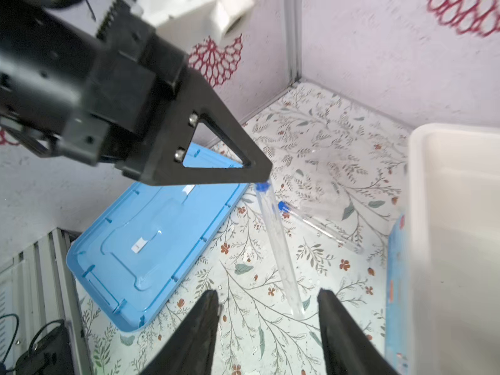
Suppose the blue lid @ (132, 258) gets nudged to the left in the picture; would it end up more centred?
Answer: No
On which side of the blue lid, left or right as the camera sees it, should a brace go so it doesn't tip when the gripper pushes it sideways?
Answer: Left
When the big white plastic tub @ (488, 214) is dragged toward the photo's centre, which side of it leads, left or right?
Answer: Left
